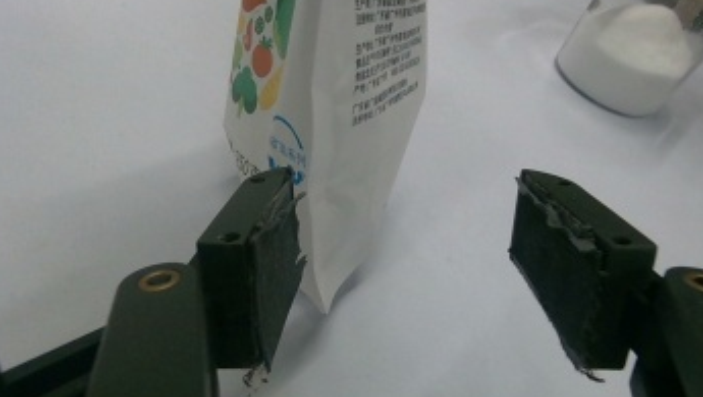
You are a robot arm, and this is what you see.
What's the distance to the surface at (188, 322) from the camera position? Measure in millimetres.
around 64 millimetres

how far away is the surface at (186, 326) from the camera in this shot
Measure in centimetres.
around 6.3 centimetres

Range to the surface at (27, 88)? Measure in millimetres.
around 176 millimetres

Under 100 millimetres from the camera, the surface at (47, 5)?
nope

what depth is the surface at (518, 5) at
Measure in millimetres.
around 371 millimetres

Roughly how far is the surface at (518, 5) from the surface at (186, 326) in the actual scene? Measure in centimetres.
around 39.4 centimetres

